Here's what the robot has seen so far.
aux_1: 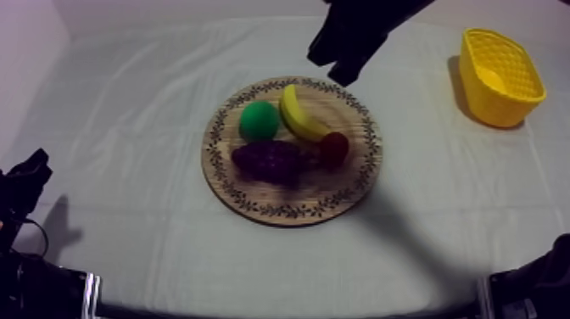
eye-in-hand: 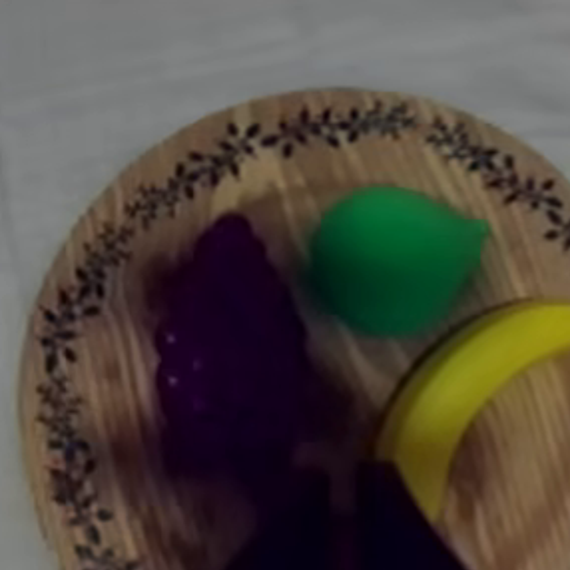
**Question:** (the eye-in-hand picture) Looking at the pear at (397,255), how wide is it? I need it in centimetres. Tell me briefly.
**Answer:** Close to 6.8cm.

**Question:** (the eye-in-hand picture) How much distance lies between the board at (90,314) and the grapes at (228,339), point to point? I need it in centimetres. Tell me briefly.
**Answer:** Roughly 7.7cm.

